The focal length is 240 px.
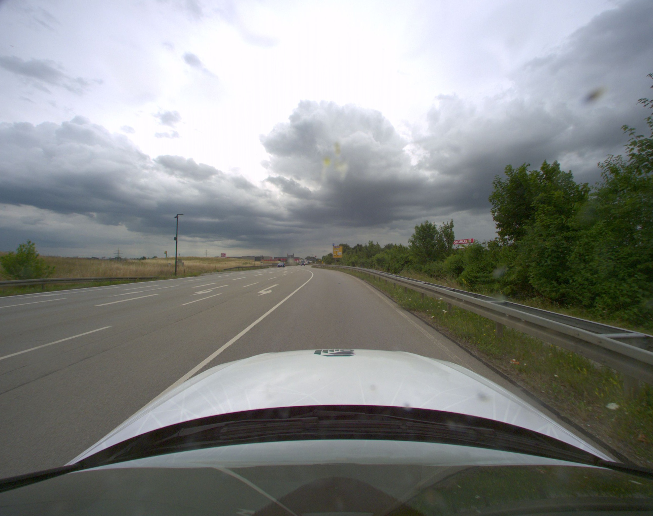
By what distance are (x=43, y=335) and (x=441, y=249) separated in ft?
69.1

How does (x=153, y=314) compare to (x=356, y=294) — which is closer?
(x=153, y=314)

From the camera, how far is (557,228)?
9433mm

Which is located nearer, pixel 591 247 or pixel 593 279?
pixel 593 279

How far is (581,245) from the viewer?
7156 mm

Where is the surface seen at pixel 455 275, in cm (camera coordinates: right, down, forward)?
(745, 111, 1463)

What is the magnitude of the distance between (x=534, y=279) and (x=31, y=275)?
2776 cm

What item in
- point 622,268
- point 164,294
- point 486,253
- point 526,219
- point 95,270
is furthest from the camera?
point 95,270

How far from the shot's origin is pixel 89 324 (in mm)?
6248

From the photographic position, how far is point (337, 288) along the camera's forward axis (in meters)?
13.2

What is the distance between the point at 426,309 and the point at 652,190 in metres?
6.77

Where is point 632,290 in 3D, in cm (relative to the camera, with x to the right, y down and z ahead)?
(731, 81, 592)

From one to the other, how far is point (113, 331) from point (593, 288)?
39.8ft

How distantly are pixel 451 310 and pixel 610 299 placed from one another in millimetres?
3779

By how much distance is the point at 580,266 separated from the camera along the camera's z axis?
6.95m

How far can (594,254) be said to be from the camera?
267 inches

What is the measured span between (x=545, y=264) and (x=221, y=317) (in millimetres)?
10426

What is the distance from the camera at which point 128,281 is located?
20.1 meters

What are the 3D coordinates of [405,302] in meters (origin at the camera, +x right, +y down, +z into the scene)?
(2.33, 1.42, 7.64)

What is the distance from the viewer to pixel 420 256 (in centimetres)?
2111

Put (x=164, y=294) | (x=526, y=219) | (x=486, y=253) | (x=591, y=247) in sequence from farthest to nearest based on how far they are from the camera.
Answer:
(x=486, y=253) > (x=164, y=294) > (x=526, y=219) > (x=591, y=247)

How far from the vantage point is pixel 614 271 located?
6.33m
